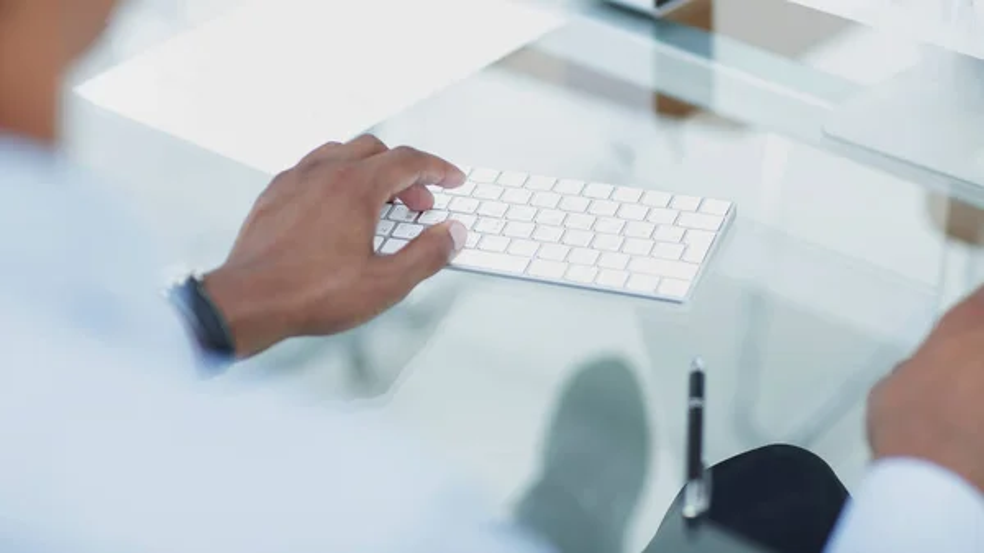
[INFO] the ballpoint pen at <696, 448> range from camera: 1.21 m.
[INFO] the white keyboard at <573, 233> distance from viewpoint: 1.36 m.
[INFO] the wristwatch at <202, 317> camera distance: 1.29 m.
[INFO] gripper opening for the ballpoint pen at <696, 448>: 0.01 m.
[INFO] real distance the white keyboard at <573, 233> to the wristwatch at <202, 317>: 0.26 m.
